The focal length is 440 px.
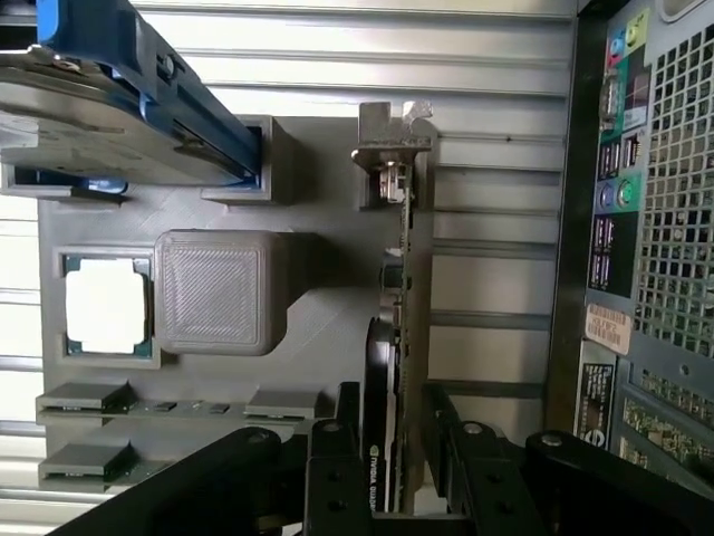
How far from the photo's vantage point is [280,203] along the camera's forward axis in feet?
0.715

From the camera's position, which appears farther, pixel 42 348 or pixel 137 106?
pixel 42 348

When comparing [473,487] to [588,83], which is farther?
[588,83]

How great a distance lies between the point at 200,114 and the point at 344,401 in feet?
0.315

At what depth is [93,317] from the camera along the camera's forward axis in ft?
0.751

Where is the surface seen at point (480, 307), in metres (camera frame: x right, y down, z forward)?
(0.069, 0.019, 0.244)

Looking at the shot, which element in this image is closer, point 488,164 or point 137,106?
point 137,106

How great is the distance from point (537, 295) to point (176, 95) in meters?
0.203

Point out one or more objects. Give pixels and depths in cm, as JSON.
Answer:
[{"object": "drive", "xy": [113, 91], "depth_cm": 9.9}, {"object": "case", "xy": [658, 223], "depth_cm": 17.1}, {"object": "memory sticks", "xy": [190, 409], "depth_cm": 23.5}, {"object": "gpu", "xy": [404, 290], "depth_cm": 15.8}, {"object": "holder", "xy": [325, 336], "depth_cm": 24.1}, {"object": "cpu", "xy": [106, 312], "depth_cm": 22.9}]

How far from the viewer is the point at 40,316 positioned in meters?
0.251

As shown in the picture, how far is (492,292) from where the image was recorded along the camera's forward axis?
0.798 ft

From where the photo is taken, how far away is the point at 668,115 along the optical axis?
0.547 ft

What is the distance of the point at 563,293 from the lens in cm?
22.4

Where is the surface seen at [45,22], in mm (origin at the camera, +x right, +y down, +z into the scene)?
(-53, -43, 74)

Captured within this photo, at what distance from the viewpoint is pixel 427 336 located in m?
0.245

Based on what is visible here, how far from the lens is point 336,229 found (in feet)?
0.777

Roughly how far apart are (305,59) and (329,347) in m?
0.158

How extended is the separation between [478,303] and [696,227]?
0.111m
